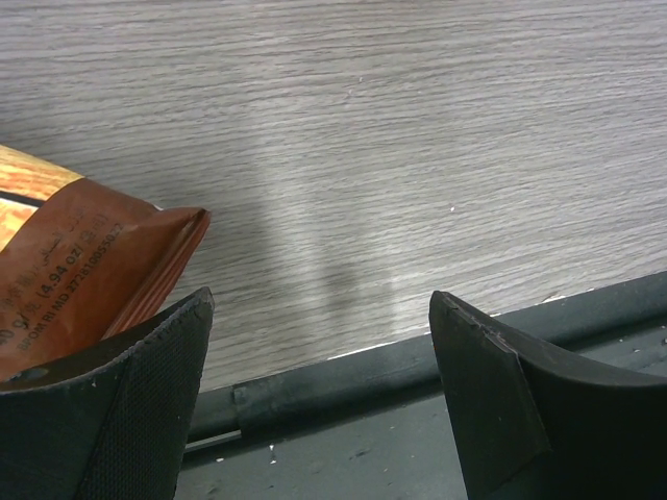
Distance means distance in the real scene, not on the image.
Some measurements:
Query: Quick check: how far is the spot at pixel (399, 238) from the spot at pixel (571, 204)? Answer in a sentence.
Result: A string stretched from the spot at pixel (399, 238) to the spot at pixel (571, 204) would measure 10.2 centimeters.
Query: Roughly how far is the spot at pixel (93, 156) from the spot at pixel (246, 318) in the actual scene? Answer in a sentence.
Result: In the real scene, the spot at pixel (93, 156) and the spot at pixel (246, 318) are separated by 8.9 centimeters, point to point.
Query: Does the spot at pixel (472, 25) appear deeper in the image than the spot at pixel (93, 156)? Write 1 for yes and 0 for no.
Result: 1
Query: How far do you reckon the spot at pixel (204, 122) is from the spot at pixel (472, 25)? Answer in a sentence.
Result: The segment joining the spot at pixel (204, 122) and the spot at pixel (472, 25) has a length of 14.0 centimeters.
Query: Depth to the spot at pixel (399, 238), please. Answer in a sentence.
Result: Seen from the camera, the spot at pixel (399, 238) lies at a depth of 19.4 centimeters.
Query: Which lies at a shorter distance from the camera: the spot at pixel (246, 318) or the spot at pixel (571, 204)? Answer in a sentence.
Result: Of the spot at pixel (246, 318) and the spot at pixel (571, 204), the lower depth value goes to the spot at pixel (246, 318).
Query: Let me know the depth of the spot at pixel (548, 277). Answer in a sentence.
Result: The depth at the spot at pixel (548, 277) is 21.5 centimeters.
